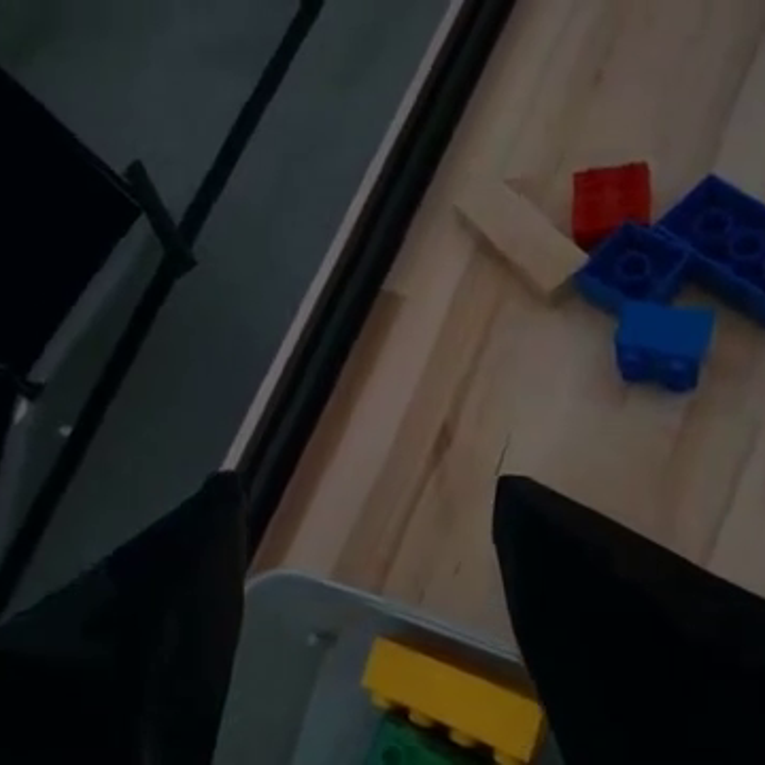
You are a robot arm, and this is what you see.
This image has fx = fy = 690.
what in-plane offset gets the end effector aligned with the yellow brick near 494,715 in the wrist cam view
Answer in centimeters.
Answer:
4.8 centimeters right, 12.8 centimeters down
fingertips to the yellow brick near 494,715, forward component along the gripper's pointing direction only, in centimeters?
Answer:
around 8.5 centimeters
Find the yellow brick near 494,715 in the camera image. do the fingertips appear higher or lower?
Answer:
higher
